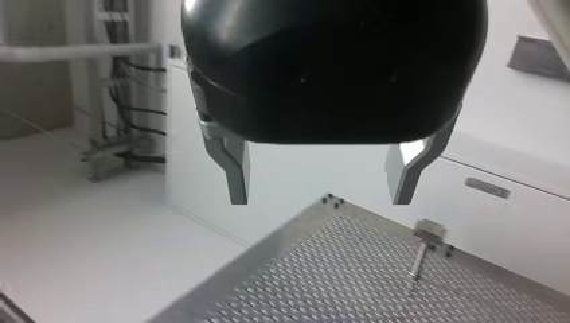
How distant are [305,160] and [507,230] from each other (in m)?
0.682

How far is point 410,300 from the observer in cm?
65.1

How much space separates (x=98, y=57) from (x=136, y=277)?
1025 millimetres

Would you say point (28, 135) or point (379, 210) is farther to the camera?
point (28, 135)

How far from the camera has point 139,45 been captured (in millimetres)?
1922

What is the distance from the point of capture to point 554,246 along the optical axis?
3.704ft

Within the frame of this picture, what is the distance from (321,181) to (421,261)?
0.801 m

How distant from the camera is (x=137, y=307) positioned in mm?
1425

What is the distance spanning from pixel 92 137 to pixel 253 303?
1785 mm

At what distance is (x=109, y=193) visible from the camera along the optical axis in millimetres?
2038

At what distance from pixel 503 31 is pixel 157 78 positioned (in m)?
1.553

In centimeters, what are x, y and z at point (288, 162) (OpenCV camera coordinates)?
(-0.5, -4.5, 153.9)

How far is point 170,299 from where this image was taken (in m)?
1.479

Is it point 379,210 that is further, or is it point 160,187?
point 160,187

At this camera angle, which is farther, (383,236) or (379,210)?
(379,210)

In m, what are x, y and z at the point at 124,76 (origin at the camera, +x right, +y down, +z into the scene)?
(-0.827, -0.491, 2.051)

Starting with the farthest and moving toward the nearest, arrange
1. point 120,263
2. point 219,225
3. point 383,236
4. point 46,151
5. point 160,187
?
point 46,151 > point 160,187 > point 219,225 > point 120,263 > point 383,236

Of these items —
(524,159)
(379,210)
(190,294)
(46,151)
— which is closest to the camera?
(190,294)

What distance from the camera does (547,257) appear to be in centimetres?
114.6

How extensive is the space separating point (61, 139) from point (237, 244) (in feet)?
4.630

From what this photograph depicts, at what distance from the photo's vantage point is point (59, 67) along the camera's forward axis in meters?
2.442

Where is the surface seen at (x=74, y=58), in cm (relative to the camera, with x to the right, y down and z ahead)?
(-92.3, -49.6, 176.1)

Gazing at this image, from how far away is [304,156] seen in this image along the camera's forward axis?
58.73 inches
